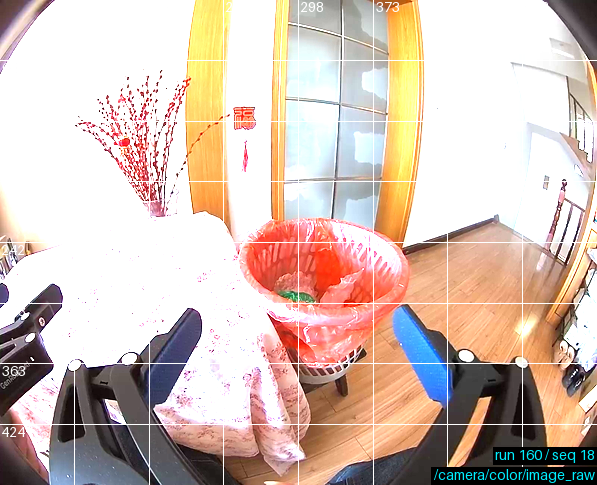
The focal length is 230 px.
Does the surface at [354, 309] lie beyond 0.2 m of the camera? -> yes
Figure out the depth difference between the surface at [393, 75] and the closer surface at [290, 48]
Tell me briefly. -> 0.247 m.
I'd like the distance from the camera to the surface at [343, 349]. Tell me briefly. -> 0.268 m from the camera.
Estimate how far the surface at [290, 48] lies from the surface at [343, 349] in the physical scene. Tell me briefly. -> About 1.424 m, straight-line.
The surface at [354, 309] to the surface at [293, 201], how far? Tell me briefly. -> Looks like 1.232 m.
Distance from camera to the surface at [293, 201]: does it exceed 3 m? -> no
